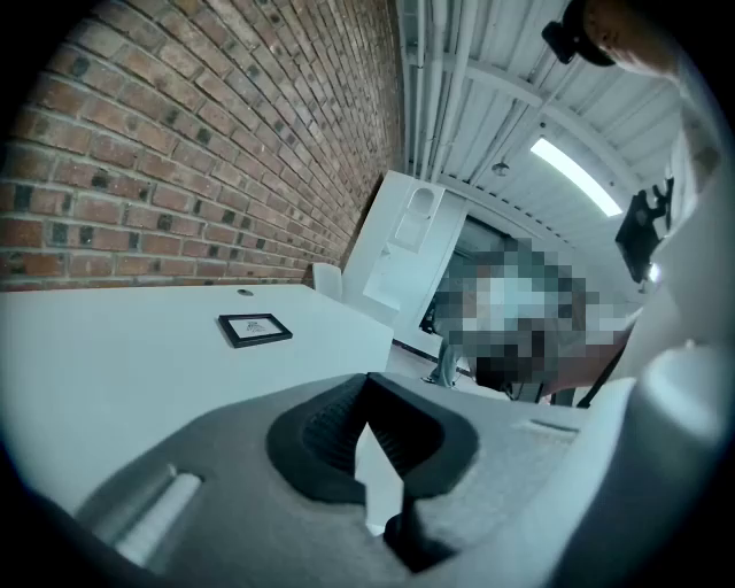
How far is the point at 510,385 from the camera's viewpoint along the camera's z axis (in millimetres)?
186

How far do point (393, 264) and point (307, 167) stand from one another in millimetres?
2074

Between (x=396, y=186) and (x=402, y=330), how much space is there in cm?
199.3

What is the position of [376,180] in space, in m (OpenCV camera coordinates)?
(0.088, -1.022, 1.444)

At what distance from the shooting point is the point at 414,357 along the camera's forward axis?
105.27 inches

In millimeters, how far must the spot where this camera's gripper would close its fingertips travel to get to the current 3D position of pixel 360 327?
628

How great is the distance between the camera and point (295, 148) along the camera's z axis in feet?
1.755

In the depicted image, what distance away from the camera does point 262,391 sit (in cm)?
24.0

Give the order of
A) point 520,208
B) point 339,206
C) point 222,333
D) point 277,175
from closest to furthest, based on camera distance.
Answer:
point 222,333 < point 277,175 < point 339,206 < point 520,208

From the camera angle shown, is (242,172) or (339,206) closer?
(242,172)

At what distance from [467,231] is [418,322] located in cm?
192.4

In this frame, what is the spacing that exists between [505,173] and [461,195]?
3.570 ft

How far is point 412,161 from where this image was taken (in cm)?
217.8

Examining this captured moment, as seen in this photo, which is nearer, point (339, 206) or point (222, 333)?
point (222, 333)

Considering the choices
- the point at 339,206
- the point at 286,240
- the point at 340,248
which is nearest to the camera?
the point at 286,240

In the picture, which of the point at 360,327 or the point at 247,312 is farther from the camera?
the point at 360,327

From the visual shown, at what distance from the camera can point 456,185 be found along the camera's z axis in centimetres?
236.9

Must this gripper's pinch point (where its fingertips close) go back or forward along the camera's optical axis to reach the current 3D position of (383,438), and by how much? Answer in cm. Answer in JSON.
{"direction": "back", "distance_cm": 2.6}

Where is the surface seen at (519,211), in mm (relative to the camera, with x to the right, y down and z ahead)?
(2596, -1350, 2224)

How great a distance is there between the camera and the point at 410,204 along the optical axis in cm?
144.0

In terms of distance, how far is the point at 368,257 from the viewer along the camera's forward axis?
1.485 metres

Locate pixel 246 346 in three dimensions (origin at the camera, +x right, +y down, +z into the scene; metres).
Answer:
(-0.252, 0.115, 0.312)

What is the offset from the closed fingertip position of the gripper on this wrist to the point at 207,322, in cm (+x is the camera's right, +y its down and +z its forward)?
(-37.1, 1.7, 20.1)

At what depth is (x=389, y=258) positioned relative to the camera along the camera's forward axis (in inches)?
102.64

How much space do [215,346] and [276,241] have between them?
559 millimetres

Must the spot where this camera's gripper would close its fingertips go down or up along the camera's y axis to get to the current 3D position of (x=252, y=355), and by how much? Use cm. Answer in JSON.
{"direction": "down", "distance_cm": 7.7}

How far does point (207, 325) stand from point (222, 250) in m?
0.300
